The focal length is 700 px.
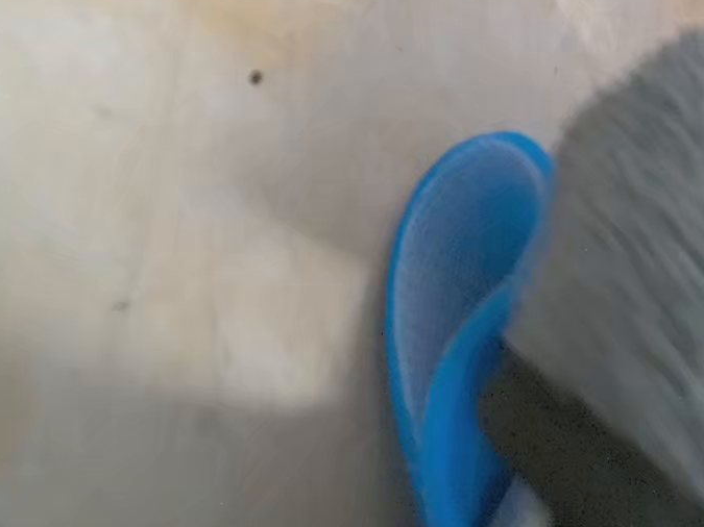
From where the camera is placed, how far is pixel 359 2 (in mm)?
96

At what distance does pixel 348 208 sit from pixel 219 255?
0.070 feet

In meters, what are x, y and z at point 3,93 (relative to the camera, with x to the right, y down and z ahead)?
(-0.030, -0.014, 0.064)

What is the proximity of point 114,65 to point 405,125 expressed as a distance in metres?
0.05

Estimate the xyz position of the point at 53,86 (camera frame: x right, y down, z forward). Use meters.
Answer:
(-0.027, -0.016, 0.067)

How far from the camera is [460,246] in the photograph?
10.7 cm

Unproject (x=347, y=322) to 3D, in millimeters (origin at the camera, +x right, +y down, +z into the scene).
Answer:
(0, 7, 96)

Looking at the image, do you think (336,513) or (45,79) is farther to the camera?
(336,513)

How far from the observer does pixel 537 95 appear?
13.3 centimetres

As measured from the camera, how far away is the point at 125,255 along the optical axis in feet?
0.24

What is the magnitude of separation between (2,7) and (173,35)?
17 millimetres

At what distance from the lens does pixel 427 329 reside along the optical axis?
0.332ft

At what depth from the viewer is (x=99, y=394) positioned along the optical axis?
2.81 inches

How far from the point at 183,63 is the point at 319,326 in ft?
0.11

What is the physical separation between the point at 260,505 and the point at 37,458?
2.7 cm

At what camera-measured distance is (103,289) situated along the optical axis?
0.07m

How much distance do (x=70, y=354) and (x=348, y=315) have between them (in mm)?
37

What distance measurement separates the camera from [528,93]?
0.13m

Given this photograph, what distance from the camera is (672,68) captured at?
74mm

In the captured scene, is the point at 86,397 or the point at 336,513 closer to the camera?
the point at 86,397
